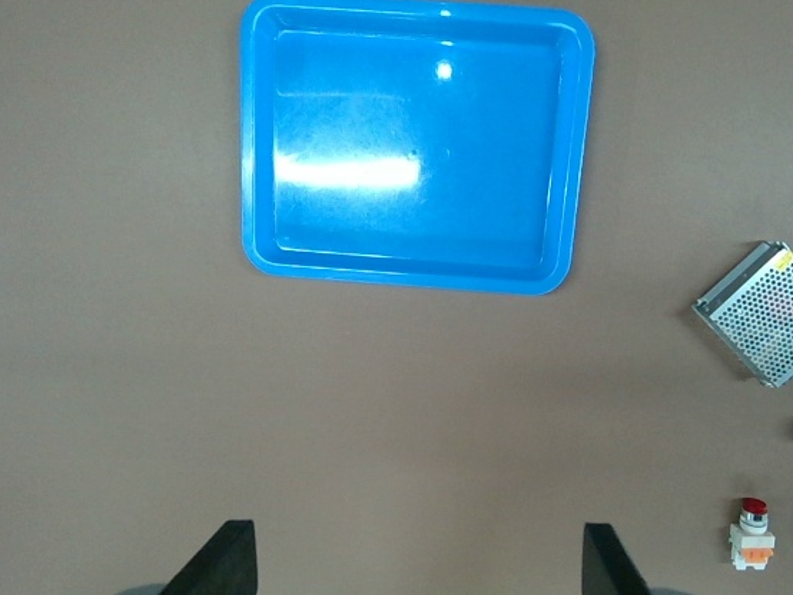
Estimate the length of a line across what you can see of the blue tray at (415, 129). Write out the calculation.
Actual size ≈ 33.0 cm
Edges: (242, 130), (582, 154)
Size in the image = √((582 - 242)² + (154 - 130)²) = 341 px
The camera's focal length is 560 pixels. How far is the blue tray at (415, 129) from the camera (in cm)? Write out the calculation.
Distance = focal length · actual size / size in the image = 560 · 33.0 / 341 = 54.2 cm
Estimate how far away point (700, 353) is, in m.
0.60
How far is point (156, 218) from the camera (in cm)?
58.3
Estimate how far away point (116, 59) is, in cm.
54.8
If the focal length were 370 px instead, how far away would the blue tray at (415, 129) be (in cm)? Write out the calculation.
Distance = focal length · actual size / size in the image = 370 · 33.0 / 341 = 35.8 cm
